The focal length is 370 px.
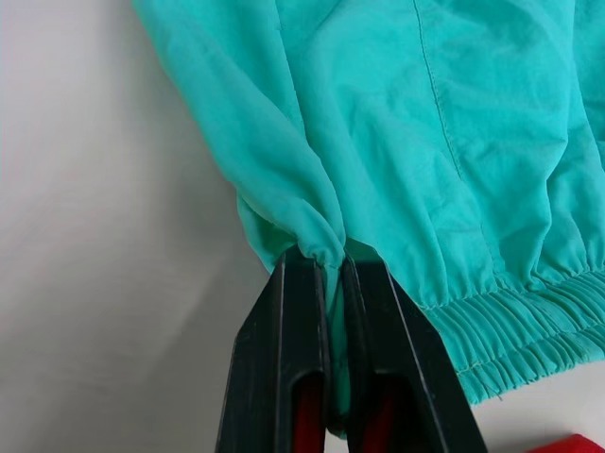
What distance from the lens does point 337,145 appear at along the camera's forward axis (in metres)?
0.112

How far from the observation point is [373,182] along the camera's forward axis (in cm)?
11.9

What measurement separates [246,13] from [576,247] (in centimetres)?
13.9

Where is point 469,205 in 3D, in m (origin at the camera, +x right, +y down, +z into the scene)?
(0.059, -0.007, 0.130)

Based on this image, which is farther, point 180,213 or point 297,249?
point 180,213

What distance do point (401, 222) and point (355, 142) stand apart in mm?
30

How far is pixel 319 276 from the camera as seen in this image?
7.2 centimetres

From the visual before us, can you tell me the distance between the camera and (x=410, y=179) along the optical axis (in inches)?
4.77

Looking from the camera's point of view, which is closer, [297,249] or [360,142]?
[297,249]

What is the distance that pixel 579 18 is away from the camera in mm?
174

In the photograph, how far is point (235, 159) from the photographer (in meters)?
0.096

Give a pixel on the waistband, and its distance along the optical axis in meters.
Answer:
[529, 330], 0.107 meters

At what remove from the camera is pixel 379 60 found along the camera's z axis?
13.1 centimetres

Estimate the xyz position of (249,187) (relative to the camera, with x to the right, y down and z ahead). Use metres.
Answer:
(-0.013, -0.009, 0.092)

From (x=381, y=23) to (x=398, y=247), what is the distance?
8.2 centimetres

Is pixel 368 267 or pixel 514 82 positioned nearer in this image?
pixel 368 267

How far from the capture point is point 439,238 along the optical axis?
12.0 centimetres
